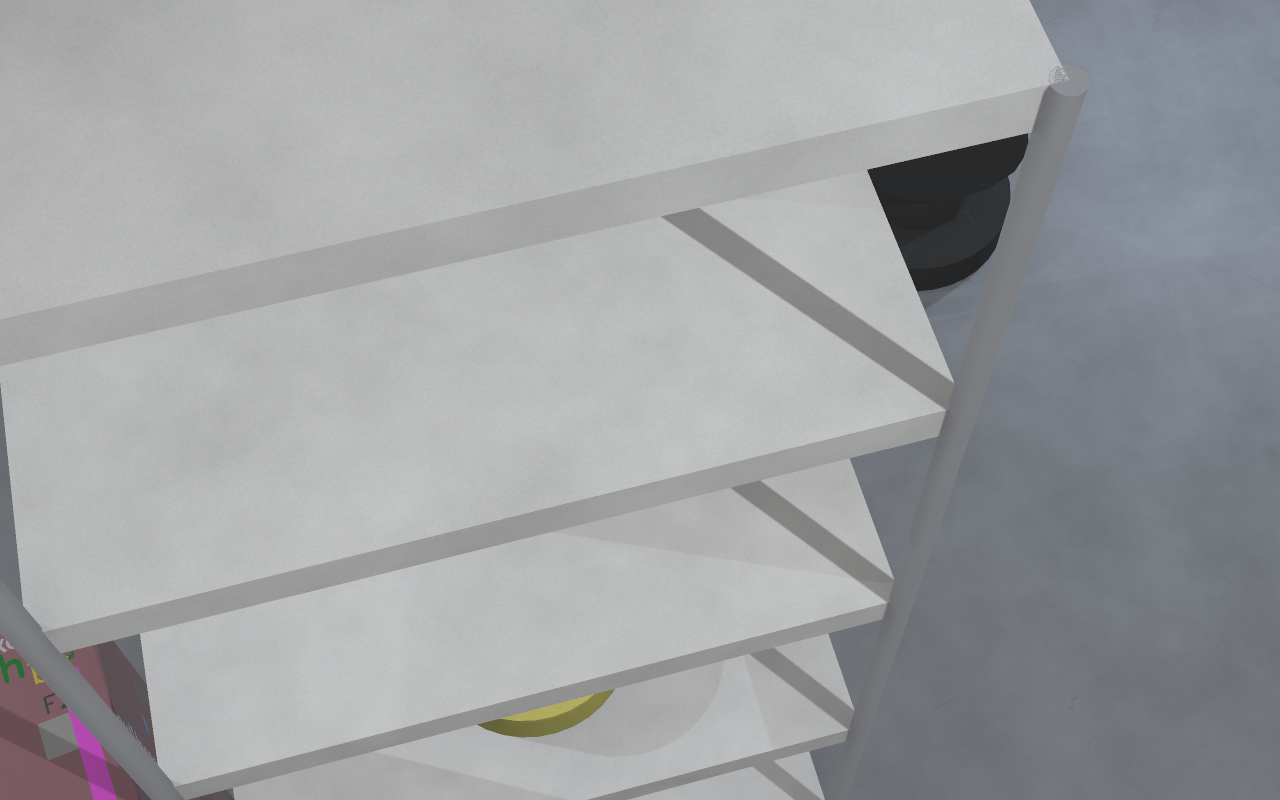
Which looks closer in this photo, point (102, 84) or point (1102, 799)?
point (102, 84)

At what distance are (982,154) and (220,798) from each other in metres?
0.564

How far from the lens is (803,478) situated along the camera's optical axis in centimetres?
70.0

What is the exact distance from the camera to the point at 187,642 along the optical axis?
66.9cm

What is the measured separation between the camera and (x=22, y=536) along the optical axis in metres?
0.519

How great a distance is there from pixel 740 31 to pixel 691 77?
1.8cm

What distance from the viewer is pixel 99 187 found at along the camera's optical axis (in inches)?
15.27

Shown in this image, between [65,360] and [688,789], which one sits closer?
[65,360]

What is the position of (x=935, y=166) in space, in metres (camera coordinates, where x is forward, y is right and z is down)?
(1.030, 0.176, -0.139)

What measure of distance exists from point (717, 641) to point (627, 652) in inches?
1.38

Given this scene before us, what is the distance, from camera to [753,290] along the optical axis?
0.559 meters

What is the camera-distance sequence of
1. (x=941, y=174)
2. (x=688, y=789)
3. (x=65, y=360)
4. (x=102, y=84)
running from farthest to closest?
1. (x=941, y=174)
2. (x=688, y=789)
3. (x=65, y=360)
4. (x=102, y=84)

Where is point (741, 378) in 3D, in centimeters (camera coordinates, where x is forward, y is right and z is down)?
(54.3, 3.2, -0.7)

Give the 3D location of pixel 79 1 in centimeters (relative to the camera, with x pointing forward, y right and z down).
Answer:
(41.5, -13.4, -9.6)

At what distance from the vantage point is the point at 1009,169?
103.5cm

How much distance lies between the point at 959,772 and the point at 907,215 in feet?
1.152

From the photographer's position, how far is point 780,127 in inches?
15.53

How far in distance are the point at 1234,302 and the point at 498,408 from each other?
28.90 inches

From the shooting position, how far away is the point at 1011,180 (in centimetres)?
117.7

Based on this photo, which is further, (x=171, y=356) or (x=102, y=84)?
(x=171, y=356)

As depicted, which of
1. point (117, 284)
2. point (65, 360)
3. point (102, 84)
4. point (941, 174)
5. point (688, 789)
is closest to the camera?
point (117, 284)

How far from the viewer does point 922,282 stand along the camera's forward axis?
112.1 centimetres

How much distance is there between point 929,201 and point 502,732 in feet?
1.533
